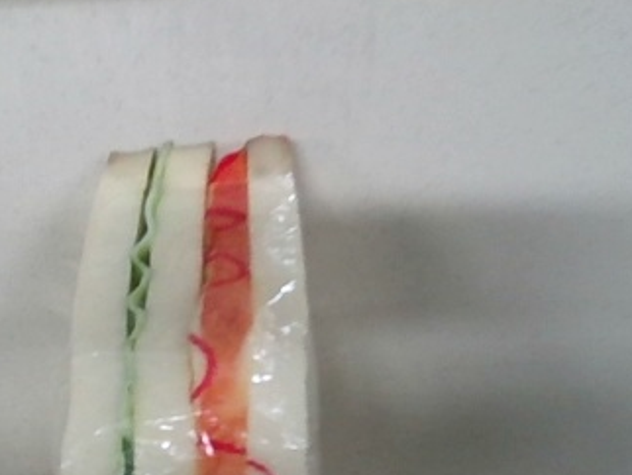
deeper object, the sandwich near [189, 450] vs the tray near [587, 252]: the tray
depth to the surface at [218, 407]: 0.14 m
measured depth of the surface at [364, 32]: 0.19 m
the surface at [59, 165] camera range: 0.19 m
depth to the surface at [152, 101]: 0.19 m
